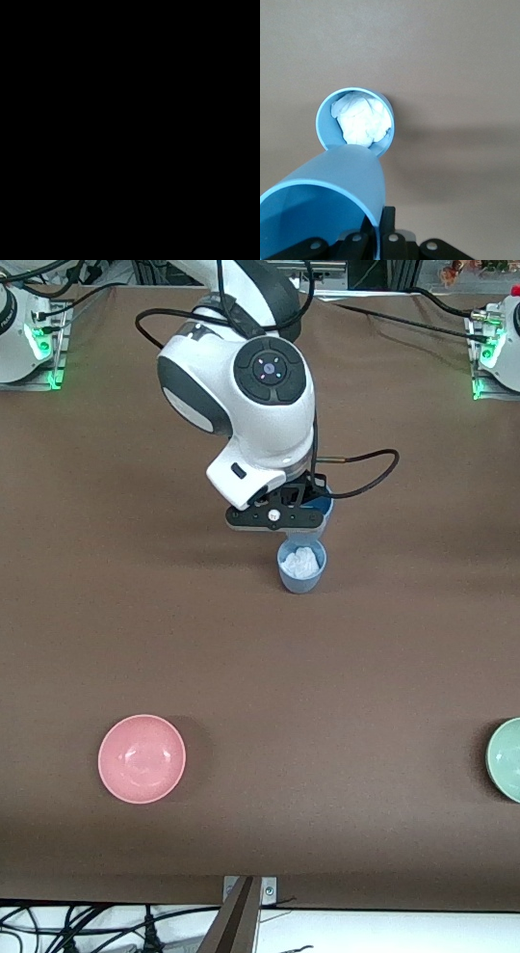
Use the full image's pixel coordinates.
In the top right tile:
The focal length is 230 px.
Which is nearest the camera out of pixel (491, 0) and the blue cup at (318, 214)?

The blue cup at (318, 214).

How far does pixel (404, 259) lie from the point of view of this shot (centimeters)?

~9.3 cm.

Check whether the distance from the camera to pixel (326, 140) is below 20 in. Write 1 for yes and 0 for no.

1

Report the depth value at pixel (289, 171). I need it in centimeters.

~36.6 cm.

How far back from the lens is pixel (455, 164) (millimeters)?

~342 mm.

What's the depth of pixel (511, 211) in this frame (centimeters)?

~35.2 cm.

